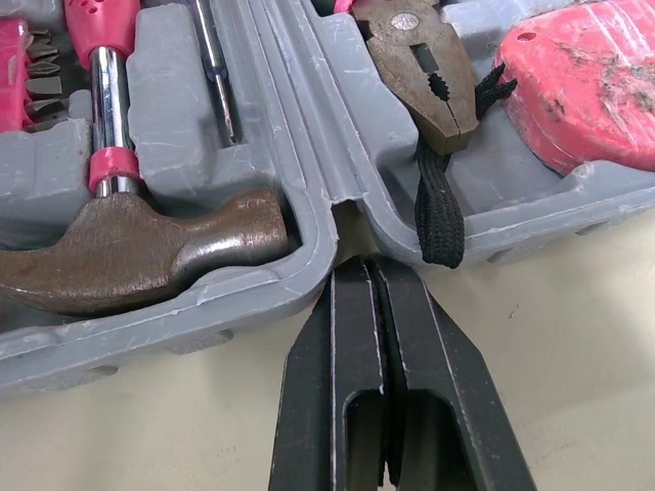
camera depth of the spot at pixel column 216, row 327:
7.9 centimetres
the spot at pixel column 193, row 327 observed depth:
7.7 centimetres
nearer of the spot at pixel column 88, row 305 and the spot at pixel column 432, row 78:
the spot at pixel column 88, row 305
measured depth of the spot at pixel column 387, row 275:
8.5 centimetres
